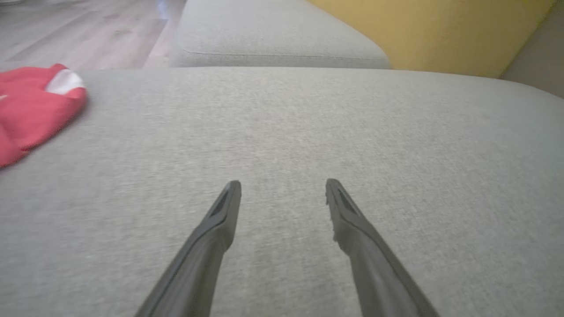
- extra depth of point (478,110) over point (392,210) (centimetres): 11.7
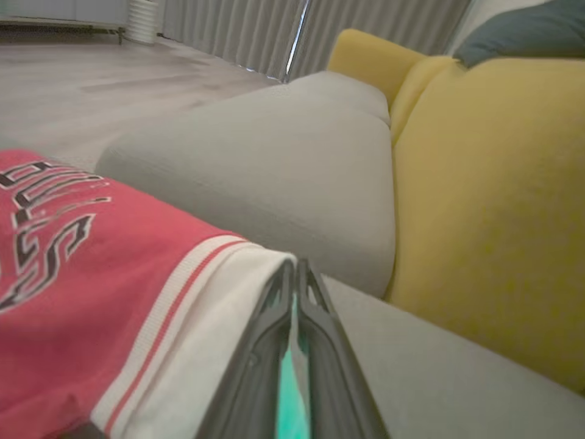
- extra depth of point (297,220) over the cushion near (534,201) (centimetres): 15.6
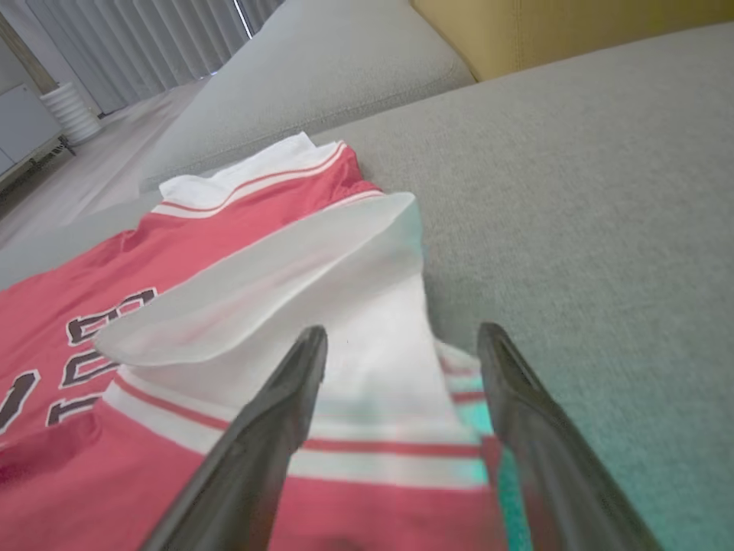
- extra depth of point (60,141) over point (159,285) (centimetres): 255.4
